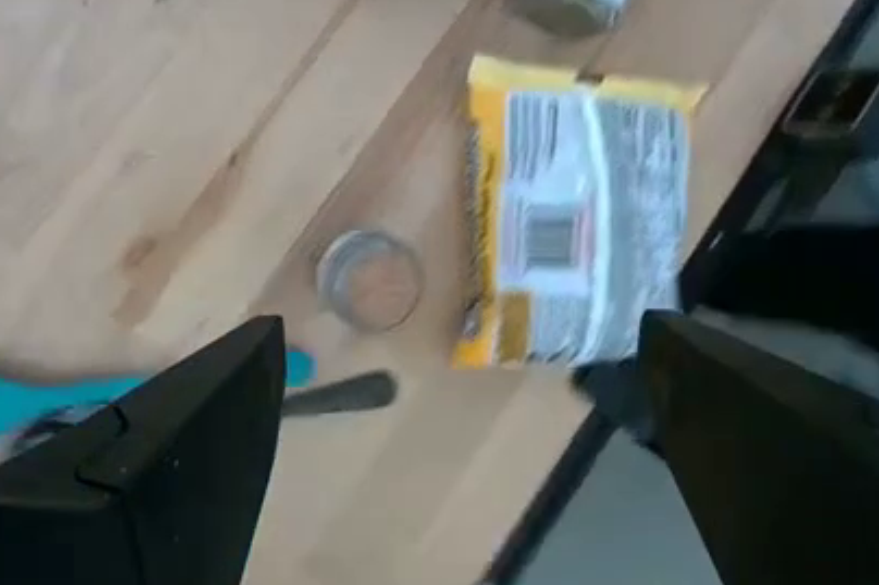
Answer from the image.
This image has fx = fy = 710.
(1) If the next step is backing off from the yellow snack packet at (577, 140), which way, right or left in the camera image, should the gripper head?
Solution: left
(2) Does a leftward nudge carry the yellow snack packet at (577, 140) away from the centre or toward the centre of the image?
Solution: toward the centre
